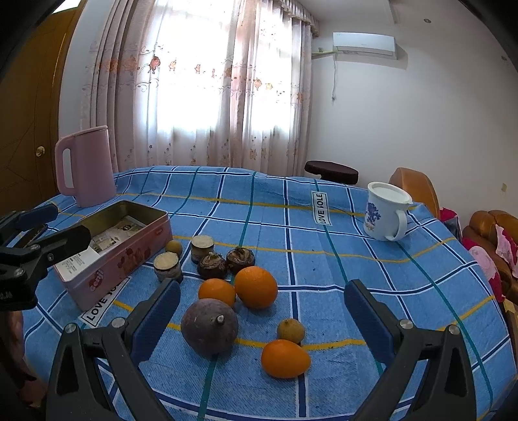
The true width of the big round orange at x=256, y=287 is 41 mm.
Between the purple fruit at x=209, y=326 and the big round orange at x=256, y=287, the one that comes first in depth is the purple fruit.
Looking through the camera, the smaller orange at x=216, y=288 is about 190 mm away.
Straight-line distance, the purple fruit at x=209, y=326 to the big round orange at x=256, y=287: 67 mm.
